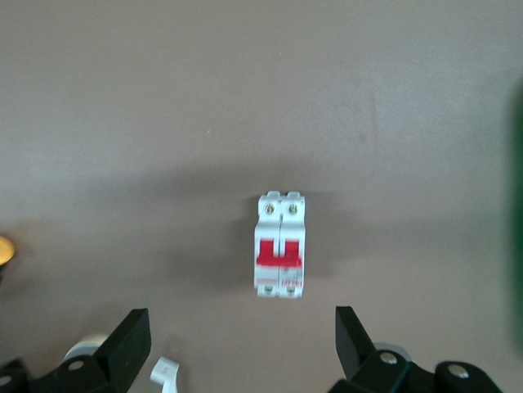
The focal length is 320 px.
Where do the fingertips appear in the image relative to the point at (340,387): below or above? Above.
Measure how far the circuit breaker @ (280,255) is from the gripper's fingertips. 2.6 inches.
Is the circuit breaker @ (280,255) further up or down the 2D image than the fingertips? Up.
